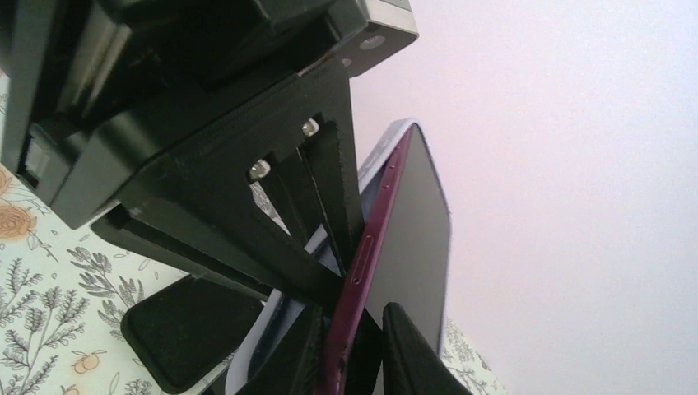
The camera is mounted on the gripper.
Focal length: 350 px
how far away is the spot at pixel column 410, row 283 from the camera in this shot Somewhere near 5.4 in.
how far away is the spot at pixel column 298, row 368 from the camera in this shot Somewhere near 2.4 in.
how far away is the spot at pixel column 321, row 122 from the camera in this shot Somewhere near 3.7 in.
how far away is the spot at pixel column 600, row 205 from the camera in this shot Somewhere near 15.4 in.
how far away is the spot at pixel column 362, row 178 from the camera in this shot Somewhere near 5.5 in.
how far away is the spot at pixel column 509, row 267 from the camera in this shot Somewhere near 18.3 in.
